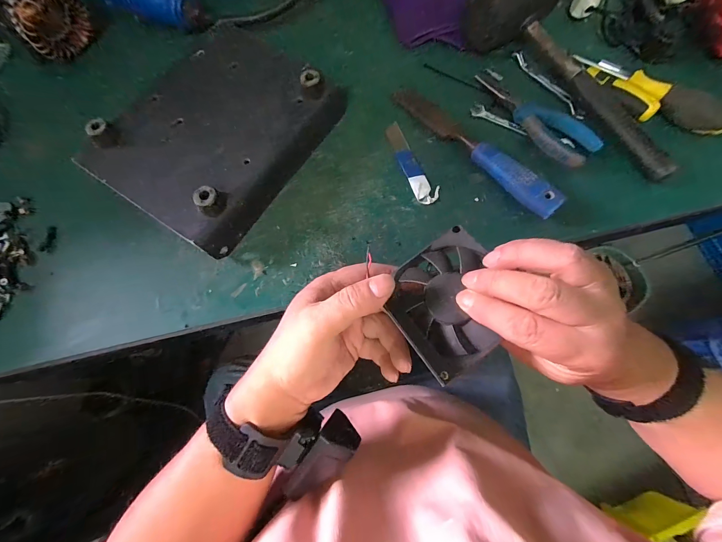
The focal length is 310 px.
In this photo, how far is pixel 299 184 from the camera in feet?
1.113

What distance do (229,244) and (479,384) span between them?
407mm

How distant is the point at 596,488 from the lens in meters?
0.887

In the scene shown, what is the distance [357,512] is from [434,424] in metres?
0.108

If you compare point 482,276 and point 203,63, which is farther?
point 203,63

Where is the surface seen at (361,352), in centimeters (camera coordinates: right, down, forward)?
(0.0, 6.5, 24.4)

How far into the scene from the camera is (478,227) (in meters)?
0.324

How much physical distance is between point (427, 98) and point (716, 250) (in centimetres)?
138.1

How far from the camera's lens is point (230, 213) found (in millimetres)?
294

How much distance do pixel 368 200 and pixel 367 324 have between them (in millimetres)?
149

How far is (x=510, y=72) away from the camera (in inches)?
14.83

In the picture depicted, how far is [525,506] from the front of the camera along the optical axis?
0.210 m

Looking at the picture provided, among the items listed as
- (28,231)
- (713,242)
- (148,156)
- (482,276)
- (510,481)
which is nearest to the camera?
(482,276)

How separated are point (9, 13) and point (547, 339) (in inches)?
23.69

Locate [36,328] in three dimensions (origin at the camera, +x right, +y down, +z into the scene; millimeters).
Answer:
(-310, 55, 292)

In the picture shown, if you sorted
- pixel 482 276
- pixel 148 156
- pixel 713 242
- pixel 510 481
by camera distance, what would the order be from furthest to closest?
pixel 713 242, pixel 148 156, pixel 510 481, pixel 482 276

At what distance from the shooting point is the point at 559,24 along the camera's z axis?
414mm

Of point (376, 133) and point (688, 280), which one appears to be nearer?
point (376, 133)

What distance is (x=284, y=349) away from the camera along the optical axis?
7.55 inches

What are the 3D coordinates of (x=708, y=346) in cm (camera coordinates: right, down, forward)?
(88.1, 19.2, 77.5)

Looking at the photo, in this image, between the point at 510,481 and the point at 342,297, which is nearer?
the point at 342,297

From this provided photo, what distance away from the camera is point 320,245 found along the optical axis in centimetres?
32.1

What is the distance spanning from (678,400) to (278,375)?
0.889 feet
